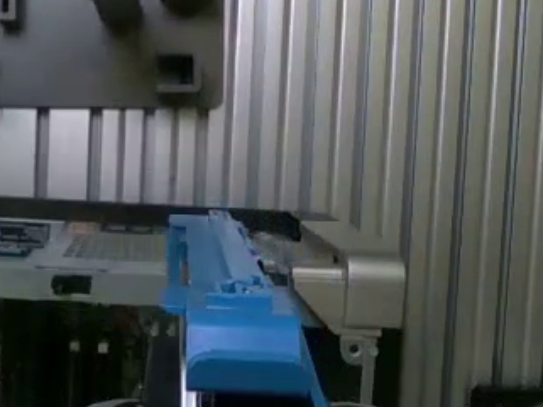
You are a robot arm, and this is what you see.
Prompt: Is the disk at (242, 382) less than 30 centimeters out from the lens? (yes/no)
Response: Yes

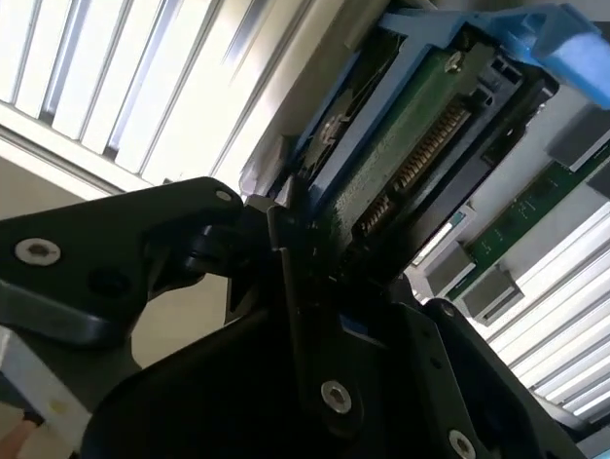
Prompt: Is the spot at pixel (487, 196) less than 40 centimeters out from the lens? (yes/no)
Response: Yes

